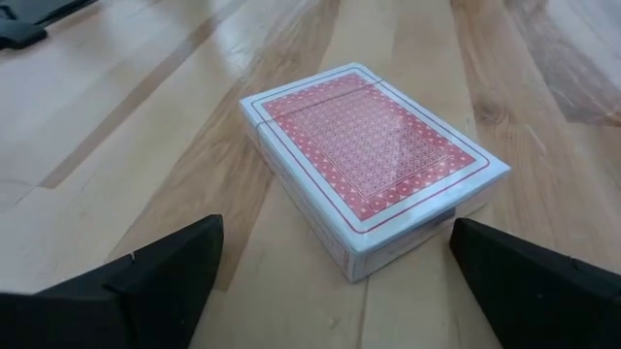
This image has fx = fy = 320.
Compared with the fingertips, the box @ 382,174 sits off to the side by 1.0cm right.
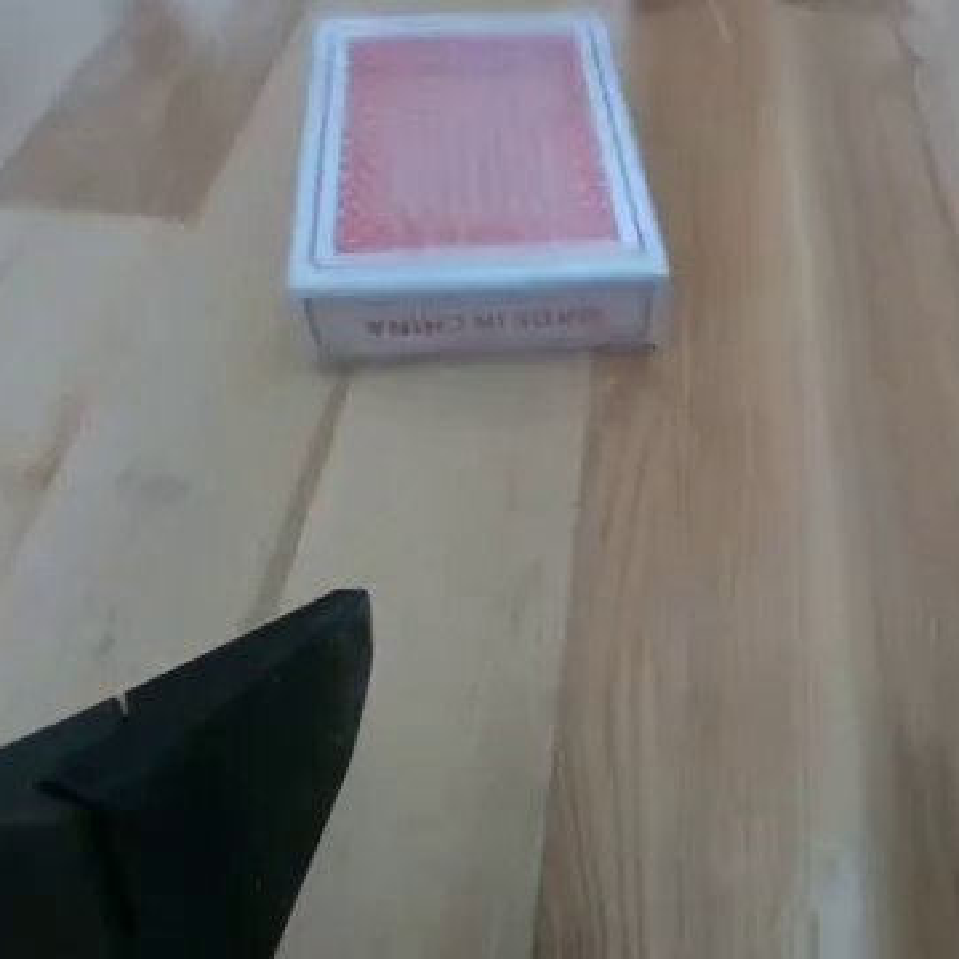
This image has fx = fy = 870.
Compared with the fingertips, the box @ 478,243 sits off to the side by 3.5cm left.
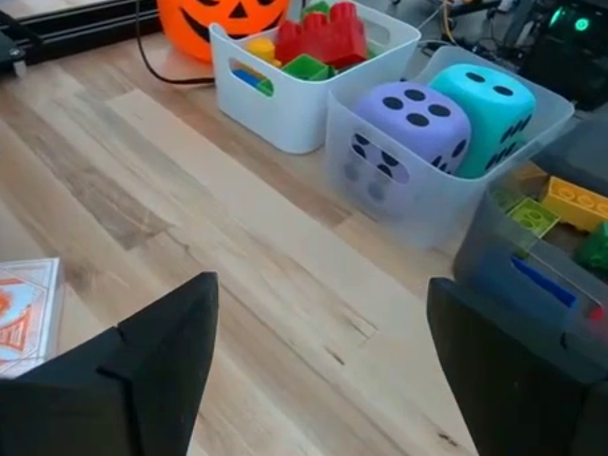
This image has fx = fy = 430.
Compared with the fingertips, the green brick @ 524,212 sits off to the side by 19.9cm right.
